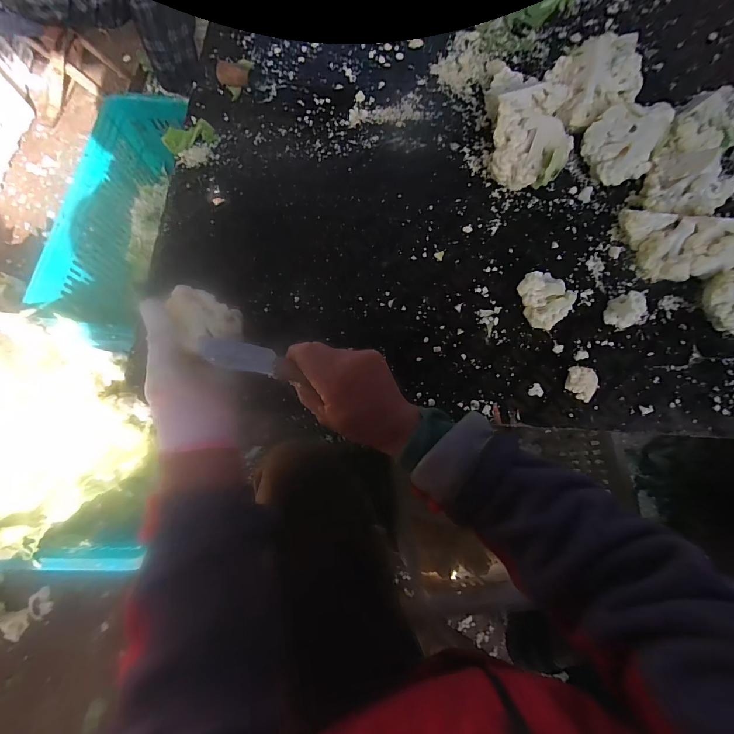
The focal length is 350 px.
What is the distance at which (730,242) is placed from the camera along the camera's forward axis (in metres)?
0.485

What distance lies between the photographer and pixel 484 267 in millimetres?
542

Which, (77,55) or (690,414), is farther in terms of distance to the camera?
(77,55)

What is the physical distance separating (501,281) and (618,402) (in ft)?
0.788

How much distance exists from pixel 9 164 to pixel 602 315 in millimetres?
1581

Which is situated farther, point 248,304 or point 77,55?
point 77,55

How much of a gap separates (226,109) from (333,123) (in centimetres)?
19.3

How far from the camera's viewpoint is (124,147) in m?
0.791

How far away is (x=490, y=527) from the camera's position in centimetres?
28.9

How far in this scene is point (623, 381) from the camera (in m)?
0.502

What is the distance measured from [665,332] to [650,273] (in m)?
0.093

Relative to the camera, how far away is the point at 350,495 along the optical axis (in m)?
0.405

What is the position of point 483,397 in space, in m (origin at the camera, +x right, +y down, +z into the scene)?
(0.163, 0.043, 0.496)

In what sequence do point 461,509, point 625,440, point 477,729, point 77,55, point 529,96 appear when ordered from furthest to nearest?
point 77,55
point 625,440
point 529,96
point 461,509
point 477,729

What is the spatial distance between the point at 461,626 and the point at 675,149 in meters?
0.962

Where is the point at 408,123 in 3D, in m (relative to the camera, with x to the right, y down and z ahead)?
(0.072, -0.420, 0.609)

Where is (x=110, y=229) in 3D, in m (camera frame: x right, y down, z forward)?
(-0.572, -0.305, 0.787)

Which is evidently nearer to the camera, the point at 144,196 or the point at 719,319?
the point at 719,319

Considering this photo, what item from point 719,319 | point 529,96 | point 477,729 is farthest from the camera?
point 529,96

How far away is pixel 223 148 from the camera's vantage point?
0.597 m

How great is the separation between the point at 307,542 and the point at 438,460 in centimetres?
17.2

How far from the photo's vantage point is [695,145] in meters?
0.548

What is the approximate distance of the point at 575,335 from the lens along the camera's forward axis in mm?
512
